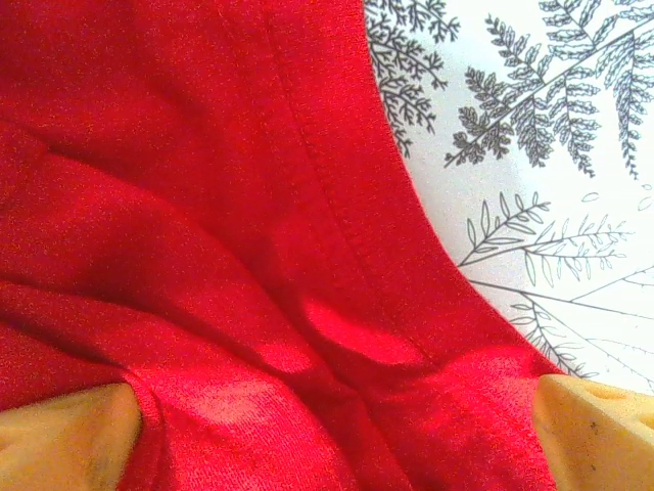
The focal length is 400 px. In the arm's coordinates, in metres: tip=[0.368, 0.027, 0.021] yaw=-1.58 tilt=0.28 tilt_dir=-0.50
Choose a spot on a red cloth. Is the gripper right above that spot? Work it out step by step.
Red cloth: pixel (219, 244)
Spot straight below the gripper: (331, 384)
Gap right in the image: about -0.024 m
Gap up in the image: about 0.036 m
Image right, in the arm's axes = (cos(yaw), sin(yaw)) = (cos(-1.58), sin(-1.58)) = (-0.009, -1.000)
Image up, in the arm's axes = (-sin(yaw), cos(yaw)) = (1.000, -0.009)
Move = gap right * image right + gap up * image up = -0.024 * (-0.009, -1.000) + 0.036 * (1.000, -0.009) = (0.036, 0.024) m
New position = tip + move = (0.368, 0.027) + (0.036, 0.024) = (0.404, 0.051) m
Length of the move = sqrt(0.036^2 + 0.024^2) = 0.043 m
Lined up (within 0.02 m)? 0.043 >= 0.02, so no
